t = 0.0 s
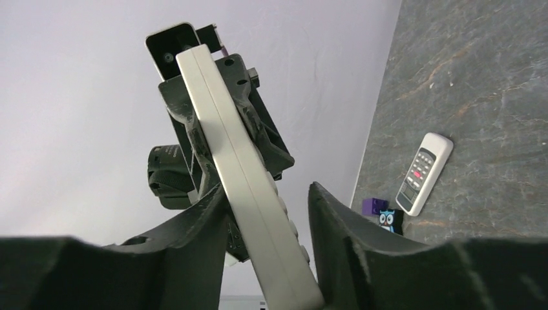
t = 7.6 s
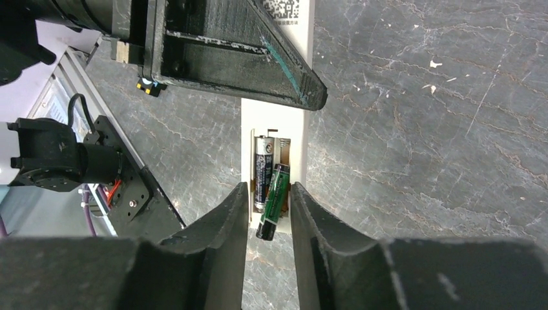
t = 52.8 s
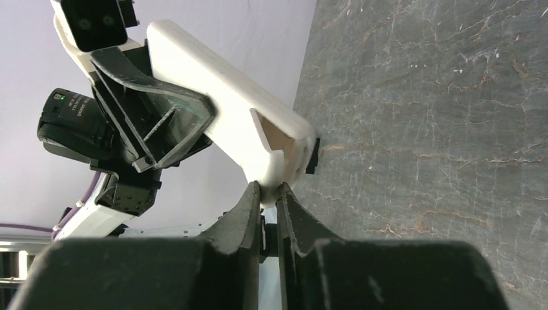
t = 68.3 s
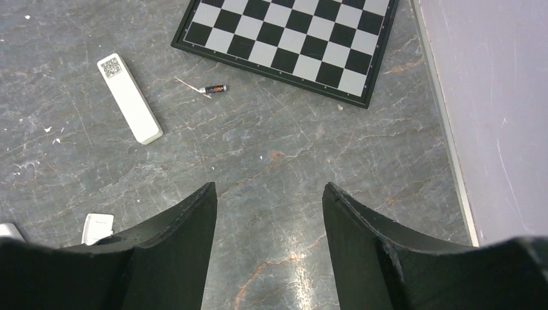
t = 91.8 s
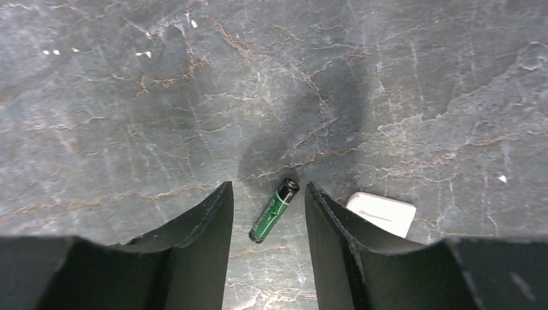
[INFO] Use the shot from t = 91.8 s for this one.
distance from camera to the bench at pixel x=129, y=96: 0.16 metres
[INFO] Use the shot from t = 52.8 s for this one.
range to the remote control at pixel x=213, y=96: 0.16 metres
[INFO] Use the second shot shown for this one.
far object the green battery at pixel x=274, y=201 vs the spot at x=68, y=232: the spot at x=68, y=232
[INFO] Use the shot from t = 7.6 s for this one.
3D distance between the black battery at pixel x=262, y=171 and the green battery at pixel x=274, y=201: 0.02 metres
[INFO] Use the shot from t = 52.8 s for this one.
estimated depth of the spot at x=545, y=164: 0.18 metres
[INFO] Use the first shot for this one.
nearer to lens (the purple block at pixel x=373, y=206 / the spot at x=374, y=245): the spot at x=374, y=245
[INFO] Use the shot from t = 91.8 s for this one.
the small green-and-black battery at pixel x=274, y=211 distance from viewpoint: 0.16 metres
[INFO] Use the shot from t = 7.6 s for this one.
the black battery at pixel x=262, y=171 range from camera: 0.16 metres
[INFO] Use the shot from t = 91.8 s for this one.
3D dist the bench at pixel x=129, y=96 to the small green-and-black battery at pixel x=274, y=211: 0.11 metres
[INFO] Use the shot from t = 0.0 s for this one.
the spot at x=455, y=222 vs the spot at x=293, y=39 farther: the spot at x=293, y=39
